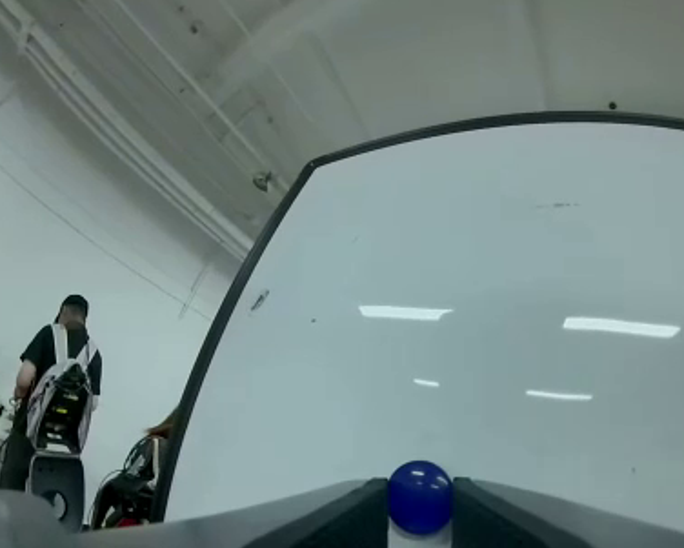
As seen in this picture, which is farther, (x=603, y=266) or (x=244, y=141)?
(x=244, y=141)

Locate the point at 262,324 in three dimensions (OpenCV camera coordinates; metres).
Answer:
(-0.055, 0.033, 0.193)

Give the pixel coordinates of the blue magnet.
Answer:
[421, 497]

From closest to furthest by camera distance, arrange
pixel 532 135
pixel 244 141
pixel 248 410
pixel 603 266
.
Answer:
pixel 603 266
pixel 248 410
pixel 532 135
pixel 244 141

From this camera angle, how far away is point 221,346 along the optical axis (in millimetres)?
208

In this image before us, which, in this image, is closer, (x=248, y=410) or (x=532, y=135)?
(x=248, y=410)

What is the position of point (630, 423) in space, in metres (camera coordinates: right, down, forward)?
(0.097, 0.047, 0.051)

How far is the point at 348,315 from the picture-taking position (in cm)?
15.4

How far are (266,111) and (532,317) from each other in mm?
3004

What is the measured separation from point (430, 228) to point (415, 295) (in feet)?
0.168

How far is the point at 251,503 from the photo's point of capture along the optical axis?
0.368 feet

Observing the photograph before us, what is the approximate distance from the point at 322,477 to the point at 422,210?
0.548ft

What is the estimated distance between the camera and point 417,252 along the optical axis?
15.8cm

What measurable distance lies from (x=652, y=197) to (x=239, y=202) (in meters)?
3.050

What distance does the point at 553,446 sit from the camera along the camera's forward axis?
0.204 ft

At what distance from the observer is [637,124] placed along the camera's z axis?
14.4 cm

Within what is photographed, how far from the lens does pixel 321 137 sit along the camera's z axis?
257.7cm

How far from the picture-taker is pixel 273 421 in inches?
5.37
